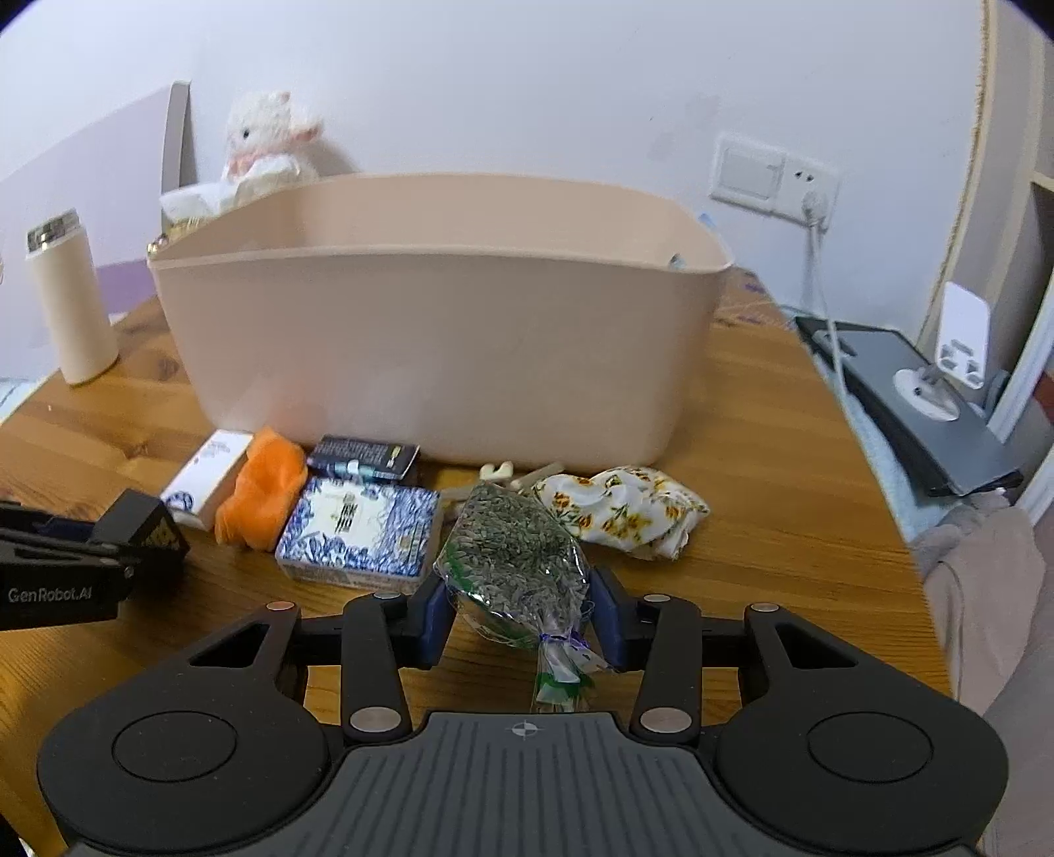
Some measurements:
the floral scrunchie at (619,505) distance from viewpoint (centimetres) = 20.7
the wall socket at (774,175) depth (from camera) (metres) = 0.493
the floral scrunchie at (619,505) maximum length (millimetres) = 75
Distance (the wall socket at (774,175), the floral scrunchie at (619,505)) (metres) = 0.560
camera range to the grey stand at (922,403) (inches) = 16.8
